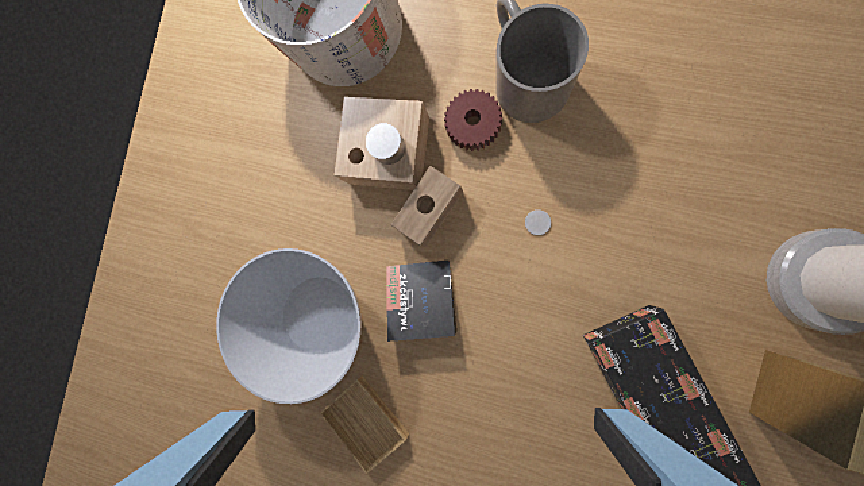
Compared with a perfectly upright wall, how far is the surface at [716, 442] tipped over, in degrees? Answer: 90
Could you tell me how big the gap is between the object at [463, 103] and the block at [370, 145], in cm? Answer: 2
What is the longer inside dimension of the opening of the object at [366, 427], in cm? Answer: 7
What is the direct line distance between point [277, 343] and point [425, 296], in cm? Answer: 16
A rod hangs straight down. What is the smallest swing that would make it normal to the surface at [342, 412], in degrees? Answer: 1
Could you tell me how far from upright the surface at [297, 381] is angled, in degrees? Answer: 21
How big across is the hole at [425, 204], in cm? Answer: 2
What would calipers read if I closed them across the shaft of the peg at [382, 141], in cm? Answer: 3
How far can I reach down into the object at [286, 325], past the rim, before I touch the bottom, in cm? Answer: 7
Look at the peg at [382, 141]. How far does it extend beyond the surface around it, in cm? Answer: 2
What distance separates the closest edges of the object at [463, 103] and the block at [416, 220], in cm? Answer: 4
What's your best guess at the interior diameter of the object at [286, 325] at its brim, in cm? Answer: 13
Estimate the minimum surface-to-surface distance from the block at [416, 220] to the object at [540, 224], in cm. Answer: 7
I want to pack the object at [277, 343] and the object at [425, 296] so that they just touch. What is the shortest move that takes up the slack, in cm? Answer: 3
